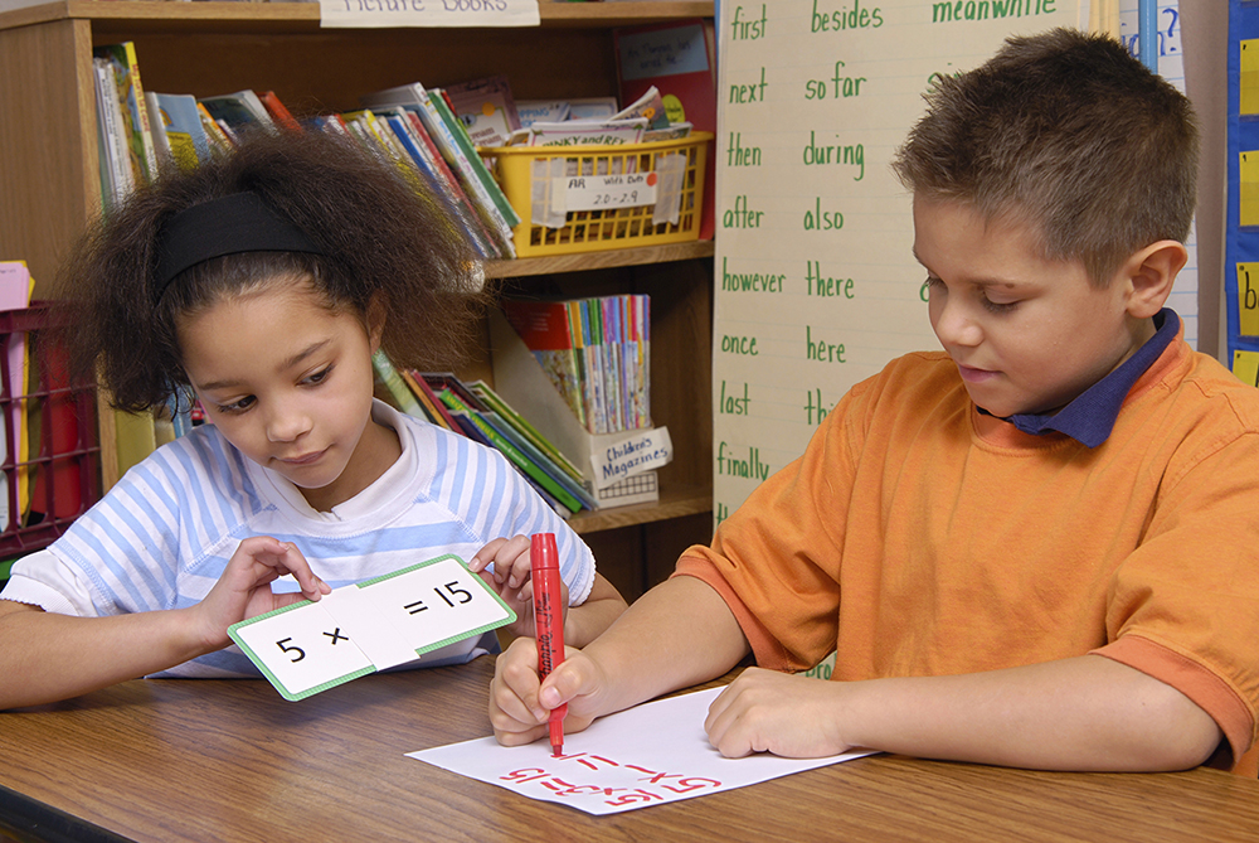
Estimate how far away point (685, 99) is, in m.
3.235
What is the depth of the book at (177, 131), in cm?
240.1
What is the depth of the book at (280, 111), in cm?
251.9
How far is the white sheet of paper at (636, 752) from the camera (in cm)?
161.8
